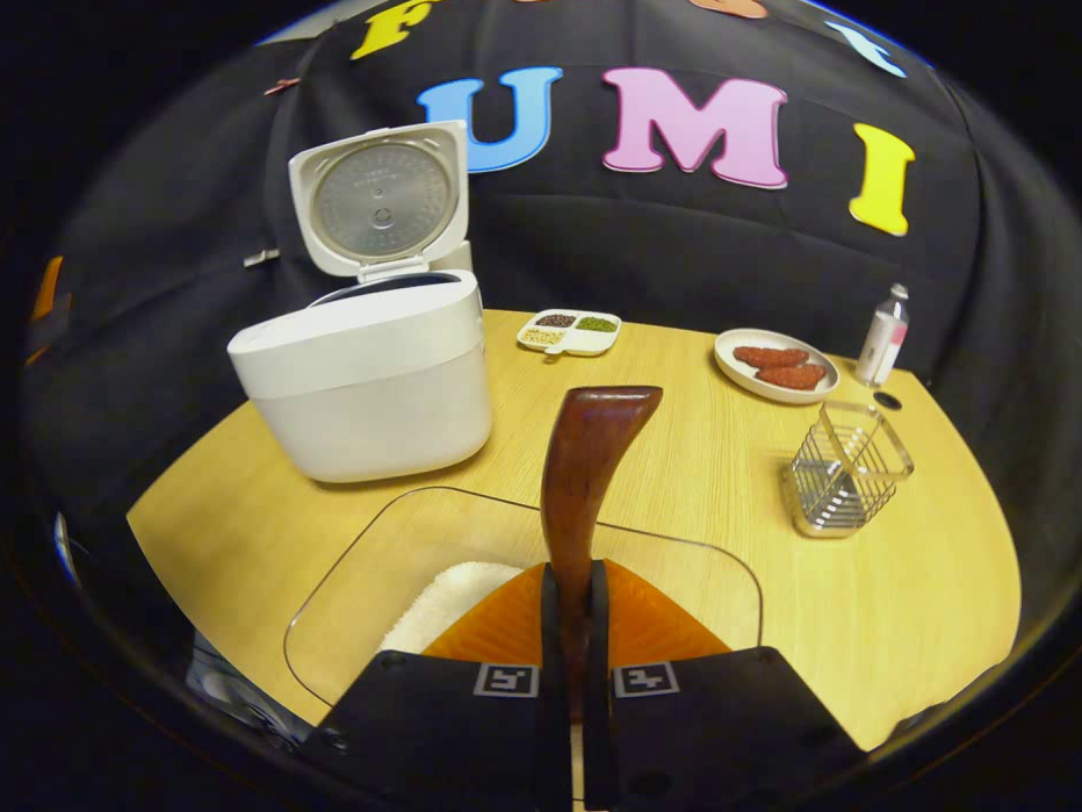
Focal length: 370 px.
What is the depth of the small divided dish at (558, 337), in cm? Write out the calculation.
True size: about 16.3 cm
Opposite edges: (519, 332), (619, 332)
Size in the image = 619 - 519 = 100 px
Depth = focal length * true size / size in the image = 370 * 16.3 / 100 = 60.3 cm
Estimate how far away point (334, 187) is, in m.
0.318
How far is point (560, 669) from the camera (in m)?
0.067
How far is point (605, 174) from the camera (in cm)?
58.0
